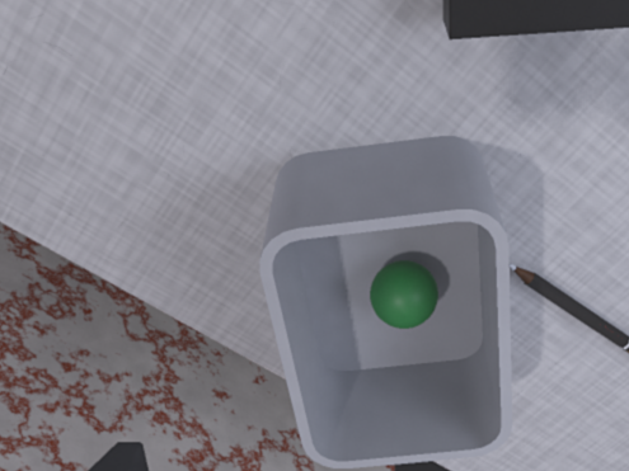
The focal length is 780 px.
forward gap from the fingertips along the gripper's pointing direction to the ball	26.1 cm
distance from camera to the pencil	47.8 cm
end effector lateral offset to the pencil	13.3 cm right
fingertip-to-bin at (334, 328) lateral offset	2.2 cm left
